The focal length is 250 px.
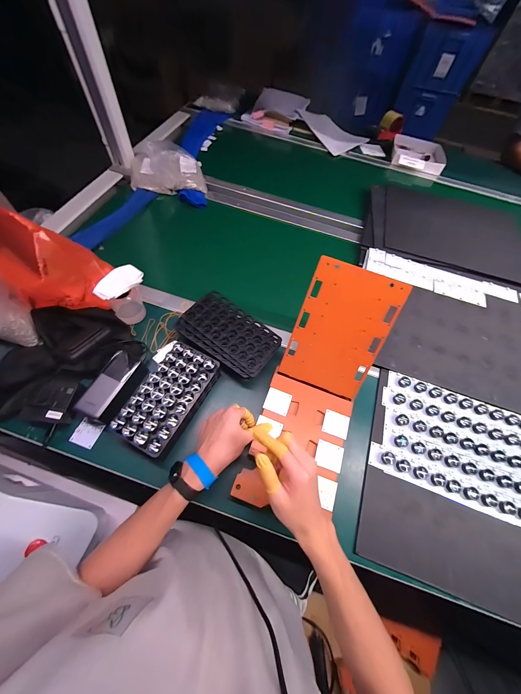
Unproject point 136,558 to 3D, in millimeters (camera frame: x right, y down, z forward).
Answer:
(-167, 286, 336)

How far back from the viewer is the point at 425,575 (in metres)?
0.397

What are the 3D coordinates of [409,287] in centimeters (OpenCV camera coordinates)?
(24.8, -10.0, 41.6)

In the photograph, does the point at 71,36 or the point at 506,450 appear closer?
the point at 506,450

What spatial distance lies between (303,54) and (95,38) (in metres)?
1.529

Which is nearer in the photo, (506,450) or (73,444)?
(73,444)

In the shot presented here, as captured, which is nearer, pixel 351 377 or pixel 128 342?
pixel 351 377

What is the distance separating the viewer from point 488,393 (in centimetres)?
57.2

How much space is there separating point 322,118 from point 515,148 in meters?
0.830

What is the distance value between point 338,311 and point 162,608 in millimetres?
446

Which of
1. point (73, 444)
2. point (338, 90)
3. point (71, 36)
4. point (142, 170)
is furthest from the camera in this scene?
point (338, 90)

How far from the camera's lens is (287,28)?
1.403 m

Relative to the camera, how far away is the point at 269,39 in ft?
4.665

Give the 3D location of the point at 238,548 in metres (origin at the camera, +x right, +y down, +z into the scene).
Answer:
(-0.041, 0.374, 0.461)

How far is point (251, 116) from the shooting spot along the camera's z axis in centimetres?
102.6

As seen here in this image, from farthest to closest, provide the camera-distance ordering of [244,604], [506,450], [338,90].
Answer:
[338,90]
[506,450]
[244,604]

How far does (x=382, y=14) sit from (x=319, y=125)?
1073mm

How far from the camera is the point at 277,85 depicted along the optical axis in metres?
1.590

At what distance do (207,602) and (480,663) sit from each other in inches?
49.49

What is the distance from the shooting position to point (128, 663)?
194 millimetres

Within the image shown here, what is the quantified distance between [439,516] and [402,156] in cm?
115.4

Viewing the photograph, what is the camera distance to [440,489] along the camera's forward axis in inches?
18.42

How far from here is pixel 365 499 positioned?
1.469 feet
